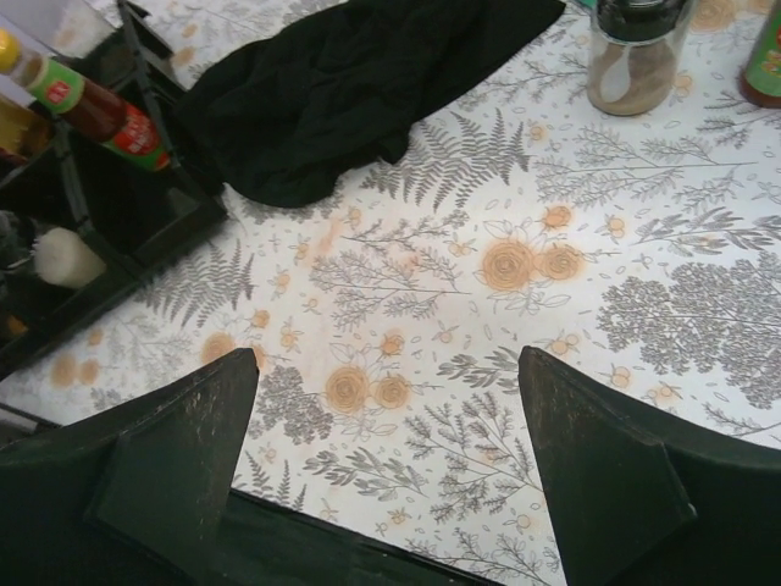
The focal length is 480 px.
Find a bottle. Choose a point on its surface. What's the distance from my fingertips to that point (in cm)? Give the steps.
Where the fingertips would meet: at (386, 360), depth ≈ 14.9 cm
Bottle: at (110, 121), depth ≈ 46.1 cm
Forward = object depth − fingertip depth = 46.1 − 14.9 = 31.2 cm
Right of the fingertips ≈ -27.2 cm
Down from the fingertips ≈ -19.1 cm
Distance = √(forward² + right² + down²) = √(31.2² + (-27.2)² + (-19.1)²) = 45.6 cm
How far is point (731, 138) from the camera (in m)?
0.357
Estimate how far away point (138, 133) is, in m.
0.486
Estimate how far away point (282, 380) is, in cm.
43.9
